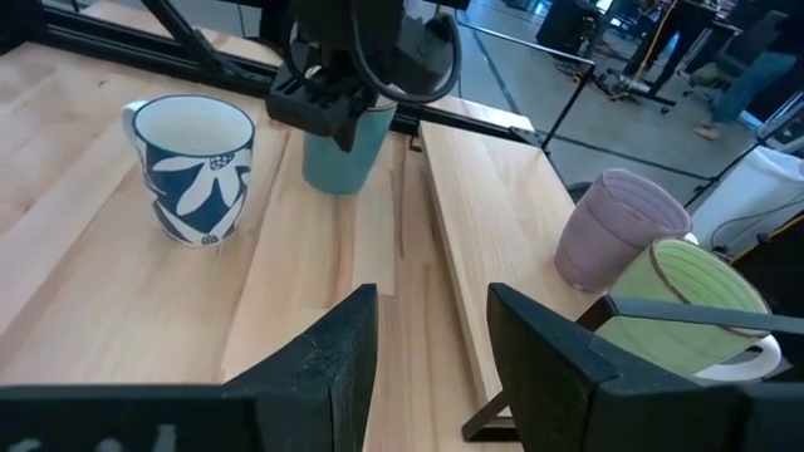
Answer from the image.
[request] Is the white patterned mug near (189,131) left or right of the fingertips from this viewpoint?
[reply] Left.
[request] Which horizontal way, in image terms, does the lilac mug near (630,214) need to be moved to align with the gripper?
[reply] Left.
[request] with the green mug near (687,268) stationary, does the gripper need to move left to line up with it? True or false?
[reply] False.
